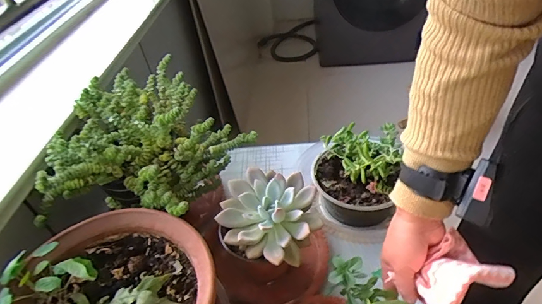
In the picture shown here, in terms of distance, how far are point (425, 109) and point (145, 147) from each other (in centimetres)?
39.0

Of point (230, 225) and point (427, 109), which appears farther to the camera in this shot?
point (230, 225)

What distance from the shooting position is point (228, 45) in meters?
2.010

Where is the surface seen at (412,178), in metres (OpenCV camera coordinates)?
(0.160, 0.030, 0.407)

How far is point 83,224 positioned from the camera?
1.517 feet

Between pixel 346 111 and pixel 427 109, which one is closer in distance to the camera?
pixel 427 109

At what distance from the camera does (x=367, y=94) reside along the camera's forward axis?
1.759 m

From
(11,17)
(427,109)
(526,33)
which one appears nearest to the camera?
(526,33)

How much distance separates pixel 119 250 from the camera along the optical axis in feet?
1.575

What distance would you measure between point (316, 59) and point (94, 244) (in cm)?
173.7

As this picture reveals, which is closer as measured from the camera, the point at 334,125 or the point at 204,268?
the point at 204,268

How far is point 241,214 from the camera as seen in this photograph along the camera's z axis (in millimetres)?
486

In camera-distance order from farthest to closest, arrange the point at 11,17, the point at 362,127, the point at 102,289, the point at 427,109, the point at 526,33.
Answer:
the point at 362,127 > the point at 11,17 > the point at 102,289 > the point at 427,109 > the point at 526,33

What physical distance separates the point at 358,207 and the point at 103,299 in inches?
14.90

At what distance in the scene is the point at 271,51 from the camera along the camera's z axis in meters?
2.089

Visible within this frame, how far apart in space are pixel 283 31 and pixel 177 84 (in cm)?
176.1

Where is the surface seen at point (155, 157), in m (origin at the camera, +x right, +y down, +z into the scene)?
(-0.176, 0.008, 0.552)

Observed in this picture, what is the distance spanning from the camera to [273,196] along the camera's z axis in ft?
1.572

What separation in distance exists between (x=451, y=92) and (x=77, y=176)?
0.463 meters

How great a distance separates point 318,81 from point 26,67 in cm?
140.8

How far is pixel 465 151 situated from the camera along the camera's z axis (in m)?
0.380

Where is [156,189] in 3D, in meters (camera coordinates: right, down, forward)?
(-0.158, 0.052, 0.501)

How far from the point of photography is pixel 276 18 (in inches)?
91.08
